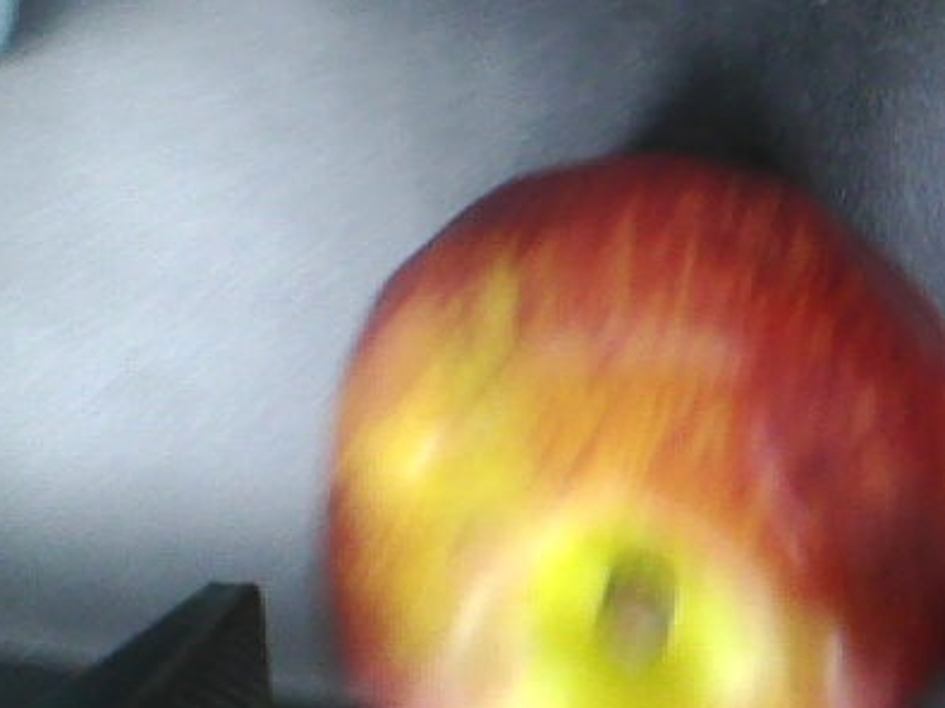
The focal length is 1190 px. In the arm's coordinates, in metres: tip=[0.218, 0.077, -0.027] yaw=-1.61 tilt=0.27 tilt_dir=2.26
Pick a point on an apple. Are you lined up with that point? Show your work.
Apple: pixel (666, 503)
Where the gripper would land: (626, 676)
Gap right in the image ≈ 0.004 m
Gap up in the image ≈ 0.029 m
Image right, in the arm's axes = (cos(yaw), sin(yaw)) = (cos(-1.61), sin(-1.61)) = (-0.039, -0.999)
Image up, in the arm's axes = (-sin(yaw), cos(yaw)) = (0.999, -0.039)
Move = gap right · image right + gap up · image up = 0.004 · (-0.039, -0.999) + 0.029 · (0.999, -0.039) = (0.029, -0.005) m
New position = tip + move = (0.218, 0.077) + (0.029, -0.005) = (0.247, 0.072) m
Distance to move = √(0.029² + (-0.005)²) = 0.029 m
Lined up (within 0.02 m)? 0.029 ≥ 0.02, so no
